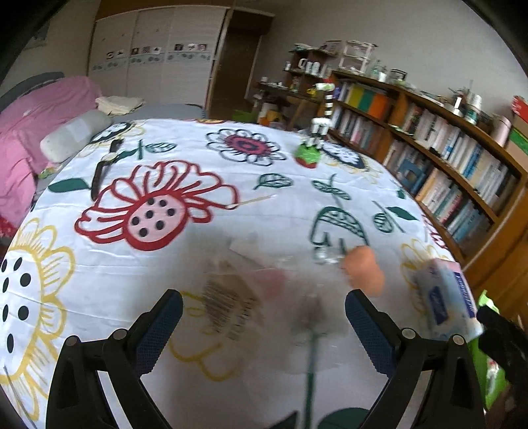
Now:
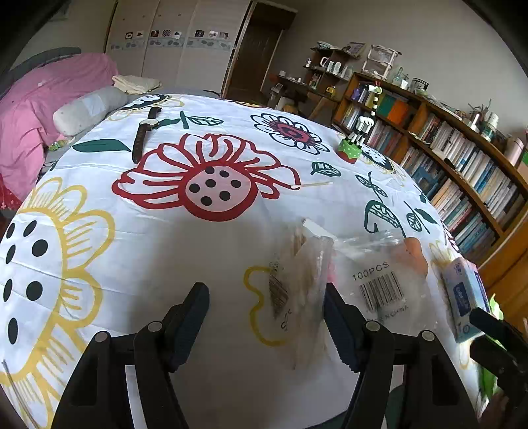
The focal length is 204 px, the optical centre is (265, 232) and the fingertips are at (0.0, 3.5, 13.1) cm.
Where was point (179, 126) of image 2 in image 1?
[134, 157]
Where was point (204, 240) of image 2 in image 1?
[137, 269]
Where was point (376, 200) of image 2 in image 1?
[332, 206]
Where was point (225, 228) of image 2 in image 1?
[156, 257]
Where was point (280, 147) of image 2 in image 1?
[227, 164]
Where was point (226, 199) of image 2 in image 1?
[160, 228]
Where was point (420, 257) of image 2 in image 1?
[370, 269]
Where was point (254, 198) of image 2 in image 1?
[184, 225]
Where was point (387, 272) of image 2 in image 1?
[324, 290]
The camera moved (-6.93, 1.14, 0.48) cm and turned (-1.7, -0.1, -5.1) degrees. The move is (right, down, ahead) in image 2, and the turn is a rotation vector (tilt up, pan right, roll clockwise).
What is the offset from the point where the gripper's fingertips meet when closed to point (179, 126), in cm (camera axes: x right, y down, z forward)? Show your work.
In image 1: (134, 157)
Lens distortion: too large to triangulate
Estimated depth ≈ 25.3 cm
Right of the camera ≈ -12.8 cm
Down from the camera ≈ -15.8 cm
Offset = (right, down, depth) - fingertips = (-12.8, -15.8, 25.3) - (0.0, 3.5, 13.1) = (-12.8, -19.3, 12.2) cm
Would the fingertips close on that exact spot? no
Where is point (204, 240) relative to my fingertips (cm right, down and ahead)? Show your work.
In image 1: (137, 269)
Lens distortion: too large to triangulate
Estimated depth ≈ 14.8 cm
Right of the camera ≈ -4.6 cm
Down from the camera ≈ 0.6 cm
Offset = (right, down, depth) - fingertips = (-4.6, 0.6, 14.8) - (0.0, 3.5, 13.1) = (-4.6, -2.9, 1.7) cm
Would the fingertips close on that exact spot? no
